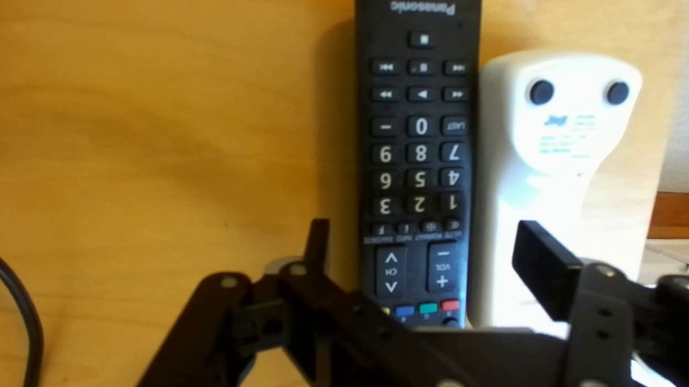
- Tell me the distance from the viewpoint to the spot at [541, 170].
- 6.2 inches.
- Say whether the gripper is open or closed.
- The gripper is open.
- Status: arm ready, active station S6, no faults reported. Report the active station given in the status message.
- S6
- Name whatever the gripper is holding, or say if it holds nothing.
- nothing
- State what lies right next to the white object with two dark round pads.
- a black Panasonic remote
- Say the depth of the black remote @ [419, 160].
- 6.3 inches.
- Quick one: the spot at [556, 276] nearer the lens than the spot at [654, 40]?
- Yes.
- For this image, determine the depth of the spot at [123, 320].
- 7.0 inches.
